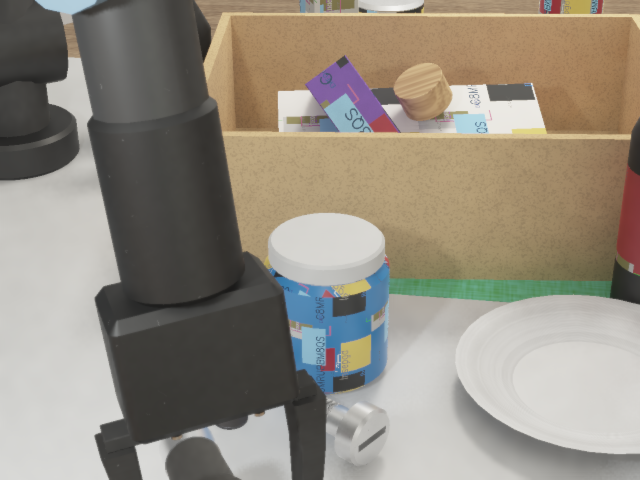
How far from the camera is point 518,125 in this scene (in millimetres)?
979

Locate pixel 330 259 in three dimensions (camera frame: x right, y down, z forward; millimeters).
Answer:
(7, 12, 725)

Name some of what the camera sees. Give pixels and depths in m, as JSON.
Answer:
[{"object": "box", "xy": [349, 100], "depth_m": 0.903}, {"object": "cylinder", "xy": [423, 91], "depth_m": 0.957}]

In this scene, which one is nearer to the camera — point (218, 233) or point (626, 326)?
point (218, 233)

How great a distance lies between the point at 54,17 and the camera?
103.2 cm

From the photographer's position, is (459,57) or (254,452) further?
(459,57)

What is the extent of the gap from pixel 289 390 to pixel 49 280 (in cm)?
49.1

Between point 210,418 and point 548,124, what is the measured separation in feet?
2.525

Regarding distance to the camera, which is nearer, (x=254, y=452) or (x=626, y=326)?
(x=254, y=452)

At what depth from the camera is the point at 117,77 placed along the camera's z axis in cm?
39.9

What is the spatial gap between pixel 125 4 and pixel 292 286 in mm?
361

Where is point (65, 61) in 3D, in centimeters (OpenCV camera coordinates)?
(-23.3, -16.3, 104.7)

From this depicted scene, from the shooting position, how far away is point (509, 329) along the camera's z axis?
810 millimetres

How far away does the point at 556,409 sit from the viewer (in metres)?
0.743

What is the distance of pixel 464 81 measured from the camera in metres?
1.125

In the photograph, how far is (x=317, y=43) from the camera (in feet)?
3.649

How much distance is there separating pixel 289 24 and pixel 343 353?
18.07 inches

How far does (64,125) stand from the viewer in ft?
3.564
